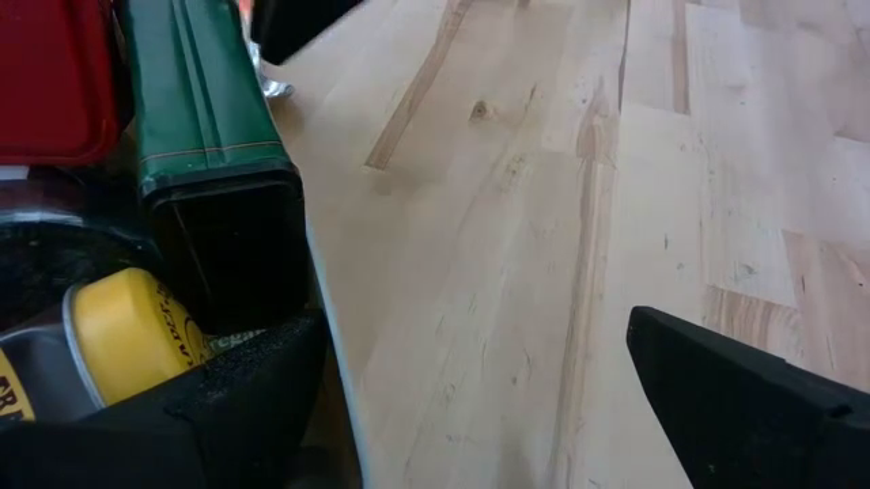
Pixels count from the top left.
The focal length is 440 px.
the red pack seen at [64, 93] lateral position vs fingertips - left: 0.08 meters
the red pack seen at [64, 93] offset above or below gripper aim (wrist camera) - up: 0.05 meters
